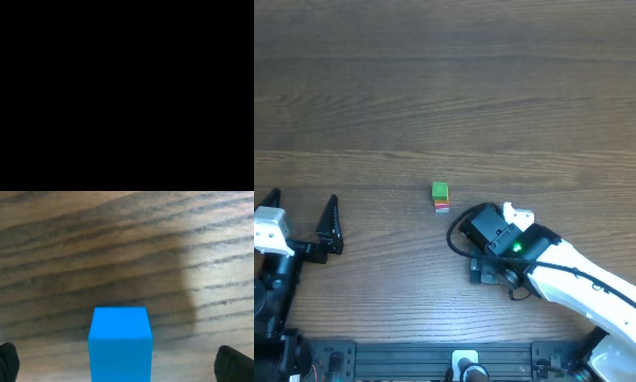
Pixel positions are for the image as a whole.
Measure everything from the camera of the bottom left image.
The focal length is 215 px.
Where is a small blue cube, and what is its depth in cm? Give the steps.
Position in the image: (120, 344)
Endpoints: (88, 346), (152, 346)
Size in the image = 152 - 88 = 64 px
Actual size ≈ 2.5 cm
Depth = focal length · actual size / size in the image = 215 · 2.5 / 64 = 8.4 cm
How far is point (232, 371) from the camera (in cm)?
8.2
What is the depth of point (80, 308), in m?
0.108
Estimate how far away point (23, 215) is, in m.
0.092
